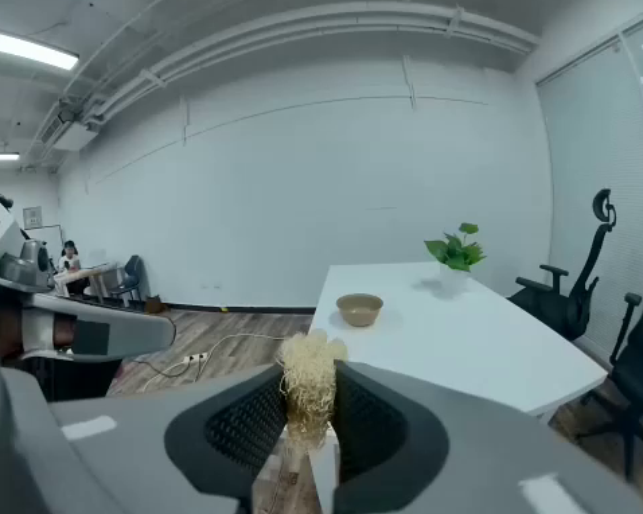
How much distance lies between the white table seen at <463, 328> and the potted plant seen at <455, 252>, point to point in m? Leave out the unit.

0.25

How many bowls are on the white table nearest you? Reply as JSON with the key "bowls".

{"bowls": 1}

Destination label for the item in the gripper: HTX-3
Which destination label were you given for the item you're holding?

The destination label for the item is HTX-3.

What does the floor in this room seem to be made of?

Wood or wood-look planks

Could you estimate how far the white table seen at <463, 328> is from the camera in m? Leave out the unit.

0.39

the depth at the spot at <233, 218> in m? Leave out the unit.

1.94

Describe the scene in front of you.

You are in an office-like room with pale walls, holding a tangled, straw-coloured fibrous bundle in your gripper. In front of you is a white table with a brown bowl and a green leafy plant in a white pot, with black office chairs to the right. In the background on the left, a person sits at another table.

